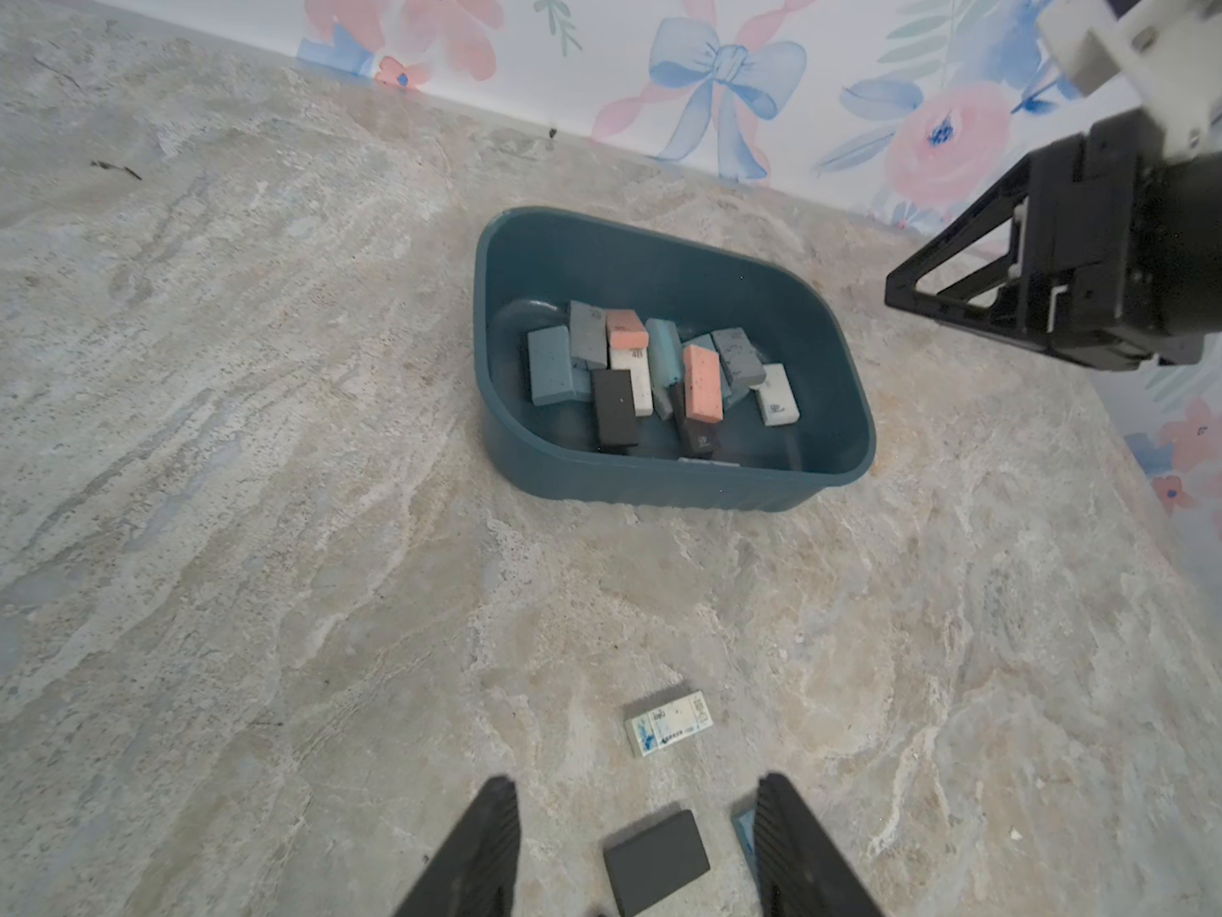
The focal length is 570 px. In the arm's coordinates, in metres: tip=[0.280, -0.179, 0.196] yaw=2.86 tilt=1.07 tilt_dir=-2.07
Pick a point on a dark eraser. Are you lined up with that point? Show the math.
Dark eraser: pixel (655, 863)
Going straight down, the gripper lands at: (482, 834)
Error right in the picture ~ 0.075 m
Error up in the picture ~ -0.011 m
Picture right, in the arm's axes = (cos(yaw), sin(yaw)) = (cos(2.86), sin(2.86)) = (-0.961, 0.278)
Picture up, in the arm's axes = (-sin(yaw), cos(yaw)) = (-0.278, -0.961)
Move = error right * picture right + error up * picture up = 0.075 * (-0.961, 0.278) + (-0.011) * (-0.278, -0.961) = (-0.069, 0.031) m
Goal = tip + move = (0.280, -0.179) + (-0.069, 0.031) = (0.211, -0.148) m
Distance to move = sqrt((-0.069)**2 + 0.031**2) = 0.076 m
Lined up (within 0.02 m)? 0.076 >= 0.02, so no
